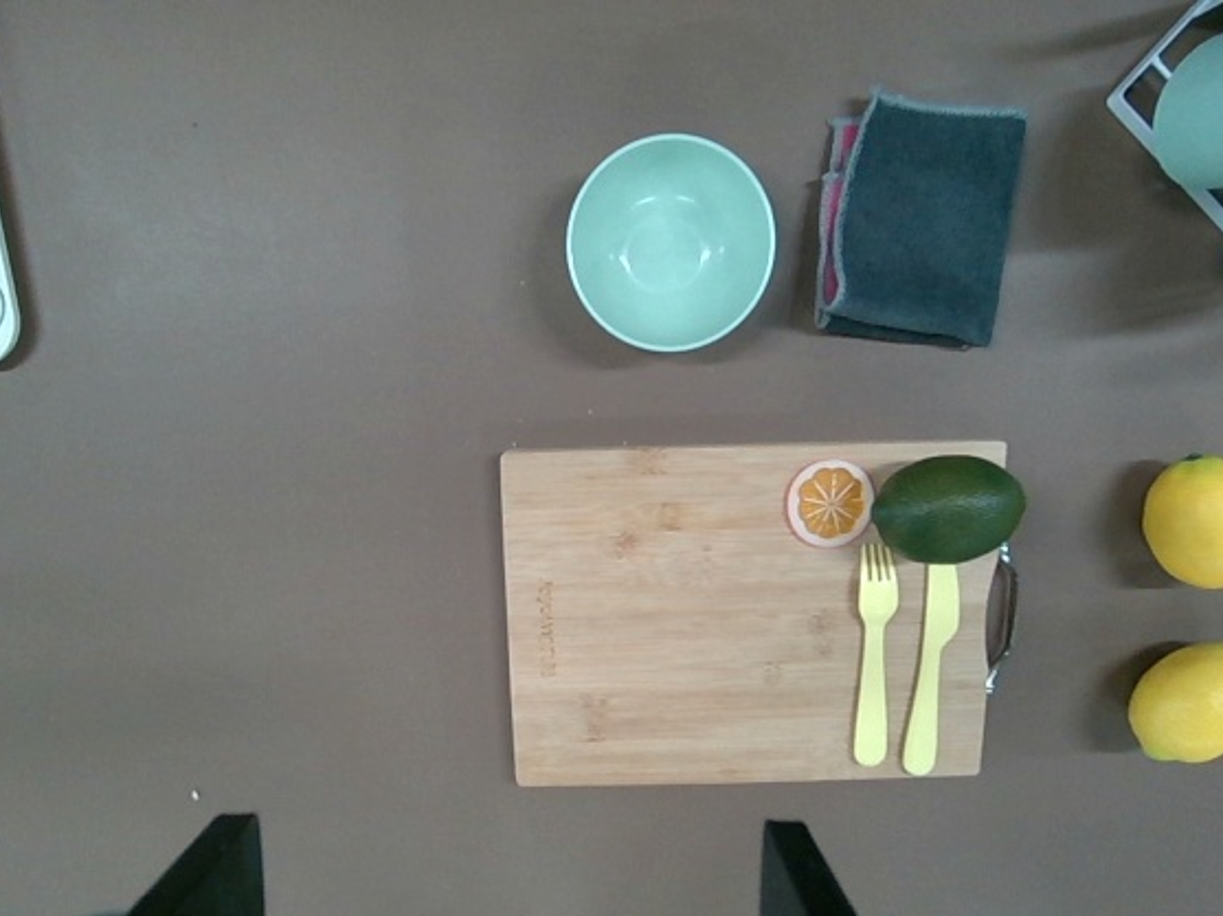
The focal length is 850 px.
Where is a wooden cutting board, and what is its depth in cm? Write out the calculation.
Location: (681, 618)
Edge pixels: (752, 447), (759, 783)
Apparent size = sqrt((759 - 752)^2 + (783 - 447)^2) = 336 px
Physical size ≈ 23.7 cm
Depth = focal length * physical size / apparent size = 850 * 23.7 / 336 = 60.0 cm
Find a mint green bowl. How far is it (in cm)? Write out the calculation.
Location: (668, 242)
Edge pixels: (670, 135), (670, 352)
Apparent size = 352 - 135 = 217 px
Physical size ≈ 12.3 cm
Depth = focal length * physical size / apparent size = 850 * 12.3 / 217 = 48.2 cm
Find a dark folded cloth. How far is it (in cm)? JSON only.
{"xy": [925, 216], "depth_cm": 51.1}
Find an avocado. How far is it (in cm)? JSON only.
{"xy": [949, 508], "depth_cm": 49.5}
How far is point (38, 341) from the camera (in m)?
0.557
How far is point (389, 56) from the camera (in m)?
0.518
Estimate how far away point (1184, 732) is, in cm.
54.3
